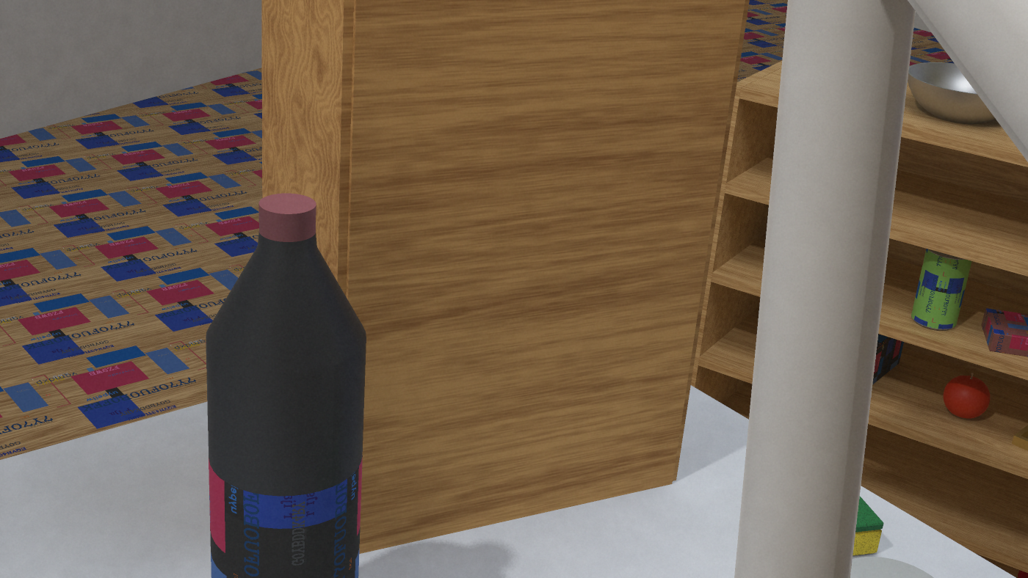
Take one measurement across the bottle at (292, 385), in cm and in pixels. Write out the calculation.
Actual size ≈ 8.5 cm
Edge pixels: (207, 385), (364, 385)
Apparent size = 364 - 207 = 157 px
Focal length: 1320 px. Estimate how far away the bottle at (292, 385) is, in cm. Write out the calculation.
Distance from the camera = focal length × actual size / apparent size = 1320 × 8.5 / 157 = 71.5 cm
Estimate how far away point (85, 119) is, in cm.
393.5
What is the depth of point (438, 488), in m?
0.948
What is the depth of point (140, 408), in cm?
247.4
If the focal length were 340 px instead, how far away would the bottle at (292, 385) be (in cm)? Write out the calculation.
Distance from the camera = focal length × actual size / apparent size = 340 × 8.5 / 157 = 18.4 cm
